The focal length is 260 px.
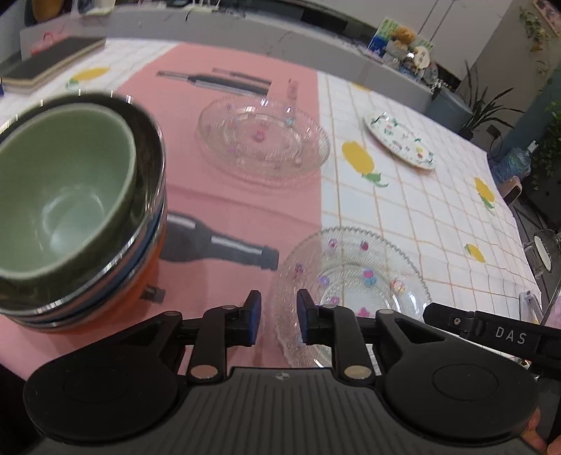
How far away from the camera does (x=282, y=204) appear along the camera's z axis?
0.775 feet

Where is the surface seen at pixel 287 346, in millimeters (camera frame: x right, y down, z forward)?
(4, 76, 166)

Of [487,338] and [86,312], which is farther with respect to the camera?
[487,338]

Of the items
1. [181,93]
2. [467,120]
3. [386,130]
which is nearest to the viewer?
[181,93]

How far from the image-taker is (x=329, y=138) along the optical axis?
325mm

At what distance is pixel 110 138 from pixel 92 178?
0.099 feet

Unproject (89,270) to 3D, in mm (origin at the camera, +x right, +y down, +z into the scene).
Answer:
(-71, 13, 77)

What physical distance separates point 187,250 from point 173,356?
0.118 meters

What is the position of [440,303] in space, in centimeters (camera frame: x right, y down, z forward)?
(16.6, 7.3, 23.0)

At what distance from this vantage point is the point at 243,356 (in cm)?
15.6

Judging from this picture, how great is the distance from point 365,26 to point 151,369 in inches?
74.07

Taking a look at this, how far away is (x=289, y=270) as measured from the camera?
200 millimetres

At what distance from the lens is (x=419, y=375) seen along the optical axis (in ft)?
0.173

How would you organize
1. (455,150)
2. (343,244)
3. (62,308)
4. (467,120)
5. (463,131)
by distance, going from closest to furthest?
1. (62,308)
2. (343,244)
3. (455,150)
4. (467,120)
5. (463,131)

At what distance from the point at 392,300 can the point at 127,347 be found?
20.9 cm

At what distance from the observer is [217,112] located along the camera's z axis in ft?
0.949

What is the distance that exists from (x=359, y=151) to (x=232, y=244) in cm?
22.7

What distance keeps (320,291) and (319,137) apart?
20.9 cm

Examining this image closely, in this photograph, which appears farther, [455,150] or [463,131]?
[463,131]

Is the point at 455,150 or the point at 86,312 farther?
the point at 455,150

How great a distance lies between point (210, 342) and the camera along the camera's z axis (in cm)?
7.5

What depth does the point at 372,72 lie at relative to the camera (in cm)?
124.0

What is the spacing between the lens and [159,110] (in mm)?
264
